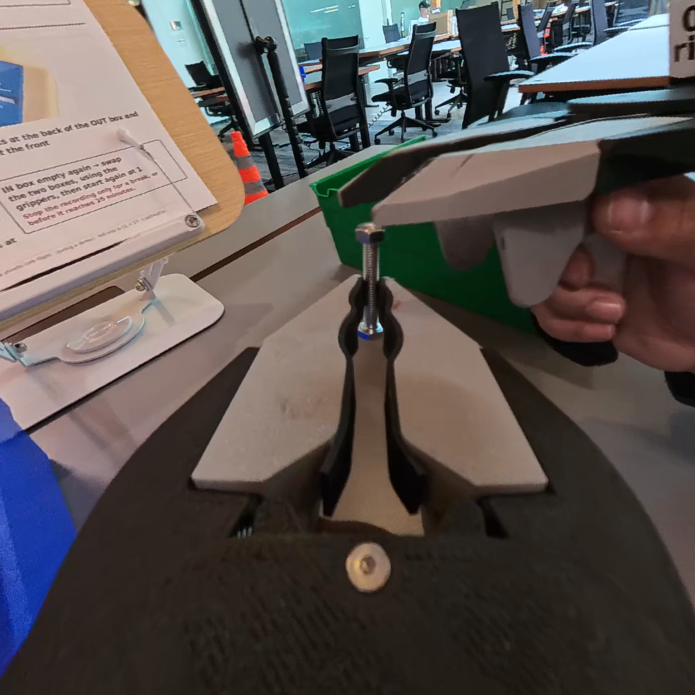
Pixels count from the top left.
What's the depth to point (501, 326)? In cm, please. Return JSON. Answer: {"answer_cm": 32.1}
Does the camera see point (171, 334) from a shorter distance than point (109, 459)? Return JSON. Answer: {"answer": false}
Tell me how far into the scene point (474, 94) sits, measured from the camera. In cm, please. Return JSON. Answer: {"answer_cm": 184.3}
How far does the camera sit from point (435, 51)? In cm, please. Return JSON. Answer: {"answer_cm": 357.4}
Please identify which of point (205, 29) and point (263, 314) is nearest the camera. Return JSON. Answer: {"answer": "point (263, 314)"}
